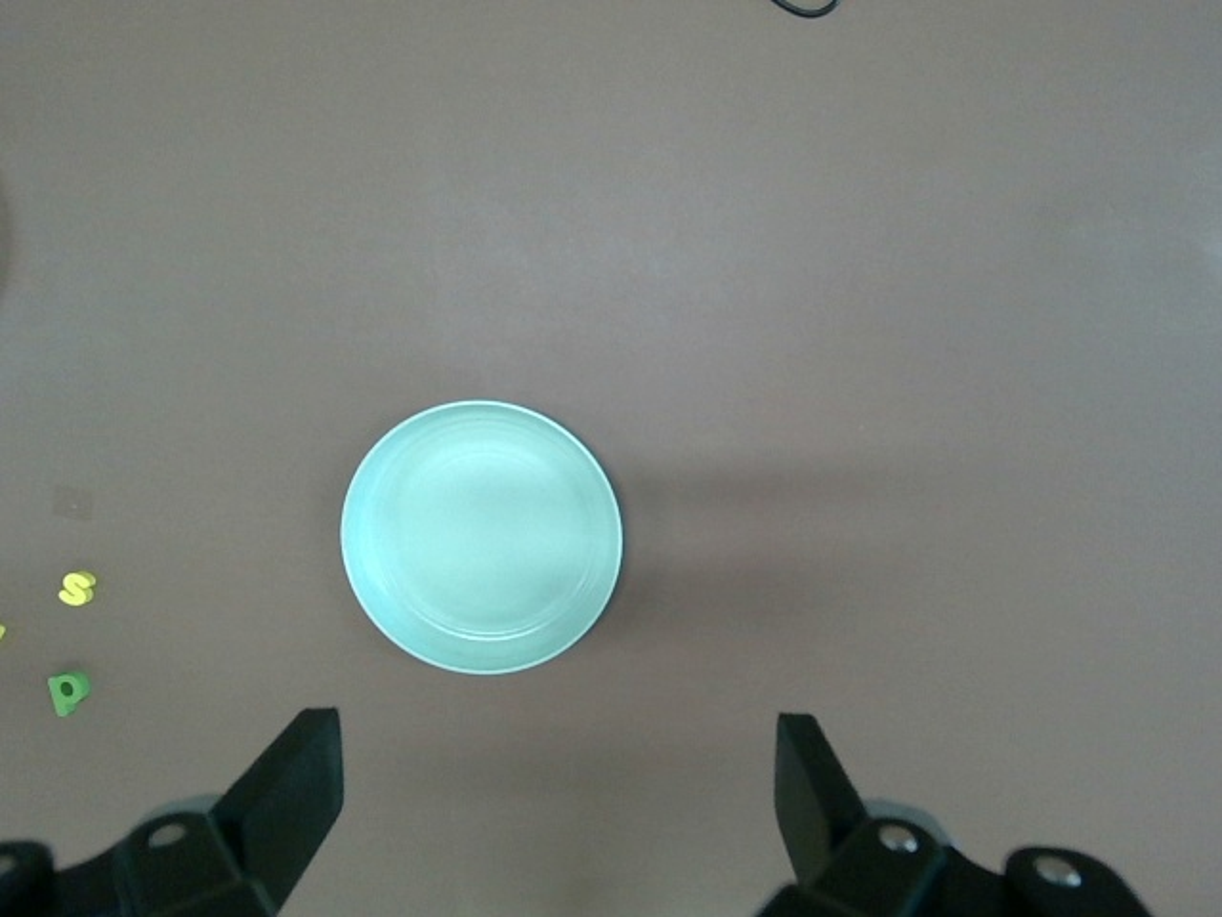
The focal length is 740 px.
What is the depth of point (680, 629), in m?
0.554
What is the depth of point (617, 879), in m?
0.583
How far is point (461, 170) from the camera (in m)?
0.511
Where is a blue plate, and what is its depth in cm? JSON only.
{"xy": [482, 533], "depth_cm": 54.2}
